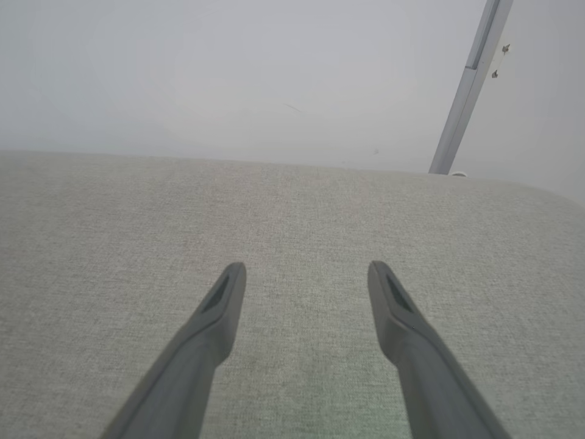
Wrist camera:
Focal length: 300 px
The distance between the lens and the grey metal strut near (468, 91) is 492 millimeters.
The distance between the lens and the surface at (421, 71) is 451 millimeters.
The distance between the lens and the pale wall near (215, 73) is 456 millimeters.
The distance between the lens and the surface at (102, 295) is 184 millimeters.
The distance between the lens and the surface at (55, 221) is 238 millimeters.
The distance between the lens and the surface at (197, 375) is 70 millimeters.
